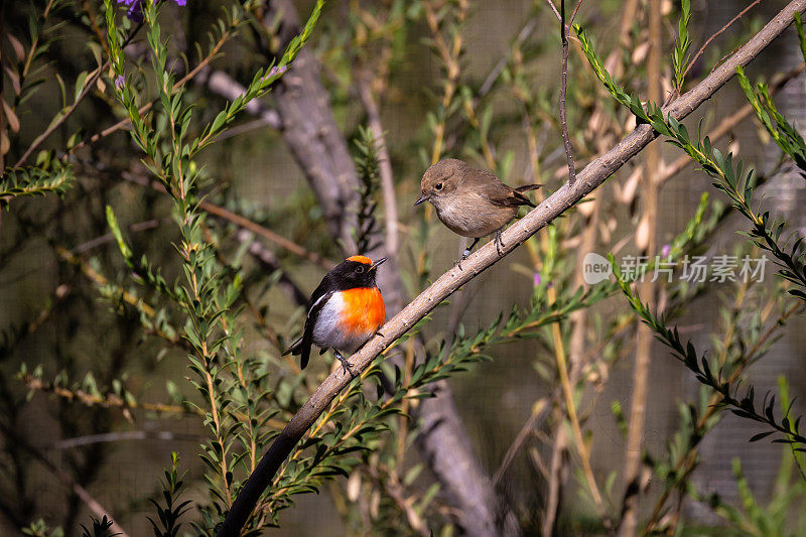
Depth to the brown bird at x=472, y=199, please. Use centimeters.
81.9 centimeters
